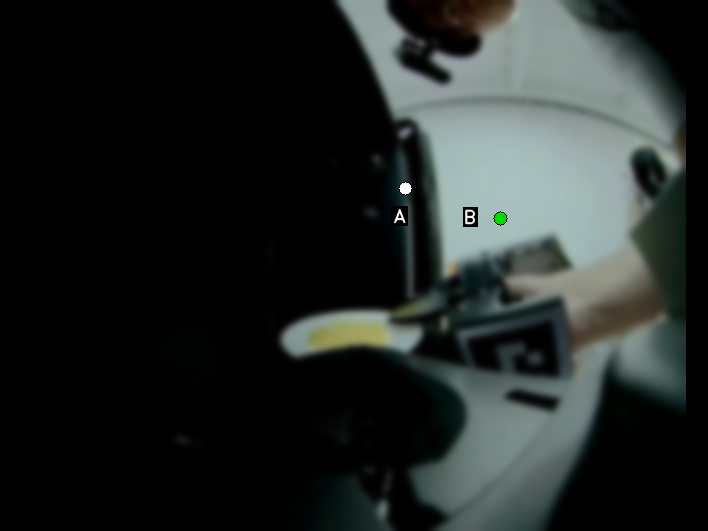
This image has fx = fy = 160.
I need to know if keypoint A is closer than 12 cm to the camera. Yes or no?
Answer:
no
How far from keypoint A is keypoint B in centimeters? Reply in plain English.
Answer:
145.6 cm or so.
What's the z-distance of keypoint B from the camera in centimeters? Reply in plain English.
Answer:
Its depth is about 109.5 cm.
